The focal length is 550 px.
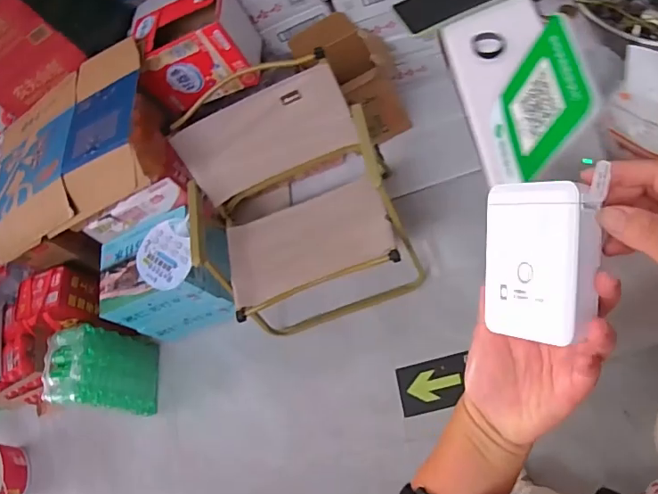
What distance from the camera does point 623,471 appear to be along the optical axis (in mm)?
994

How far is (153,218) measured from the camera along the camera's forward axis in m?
1.444

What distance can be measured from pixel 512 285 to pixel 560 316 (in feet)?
0.135

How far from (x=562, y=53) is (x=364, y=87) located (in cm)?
100.2

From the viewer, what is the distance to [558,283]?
29.3cm

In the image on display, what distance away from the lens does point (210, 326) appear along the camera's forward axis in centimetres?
156.8

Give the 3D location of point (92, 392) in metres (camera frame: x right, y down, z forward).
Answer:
(-0.707, 0.376, 1.451)

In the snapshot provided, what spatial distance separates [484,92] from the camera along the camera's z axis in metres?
0.559

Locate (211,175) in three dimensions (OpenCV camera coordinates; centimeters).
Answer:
(-31.2, -19.3, 142.2)

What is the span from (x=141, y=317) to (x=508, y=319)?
4.430 feet

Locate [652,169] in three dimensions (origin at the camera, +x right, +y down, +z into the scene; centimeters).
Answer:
(17.8, -5.2, 27.0)

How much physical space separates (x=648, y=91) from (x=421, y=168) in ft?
3.133

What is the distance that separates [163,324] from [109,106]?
2.187 ft

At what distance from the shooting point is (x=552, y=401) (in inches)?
12.97

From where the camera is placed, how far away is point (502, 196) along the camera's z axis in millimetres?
336

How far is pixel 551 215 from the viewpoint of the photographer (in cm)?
29.6

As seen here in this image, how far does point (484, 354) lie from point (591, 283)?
0.099 metres

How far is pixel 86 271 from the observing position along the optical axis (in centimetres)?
153.7
